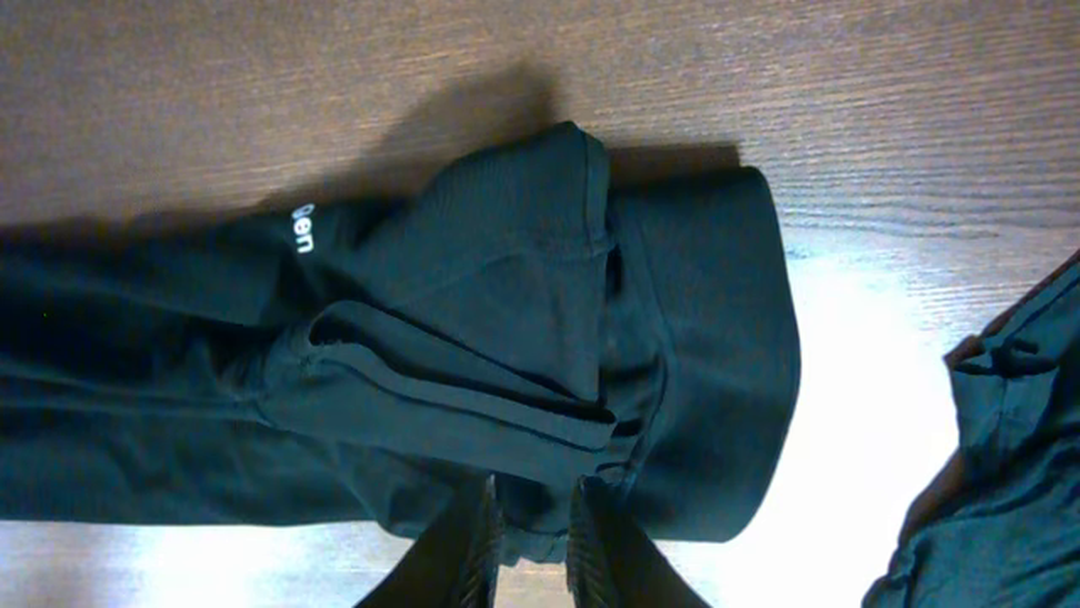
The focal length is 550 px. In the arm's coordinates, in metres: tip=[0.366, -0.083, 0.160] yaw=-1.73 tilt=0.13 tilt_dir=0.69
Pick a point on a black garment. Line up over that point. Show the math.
Black garment: pixel (282, 369)
Going straight down, the gripper lands at: (570, 276)
Error right in the image ≈ -0.126 m
Error up in the image ≈ -0.044 m
Image right, in the arm's axes = (cos(yaw), sin(yaw)) = (cos(-1.73), sin(-1.73)) = (-0.159, -0.987)
Image up, in the arm's axes = (-sin(yaw), cos(yaw)) = (0.987, -0.159)
Move = error right × image right + error up × image up = -0.126 × (-0.159, -0.987) + (-0.044) × (0.987, -0.159) = (-0.023, 0.131) m
Goal = tip + move = (0.366, -0.083) + (-0.023, 0.131) = (0.343, 0.048) m
Distance to move = √((-0.023)² + 0.131²) = 0.133 m
Lined up before the move (within 0.02 m)? 0.133 ≥ 0.02, so no
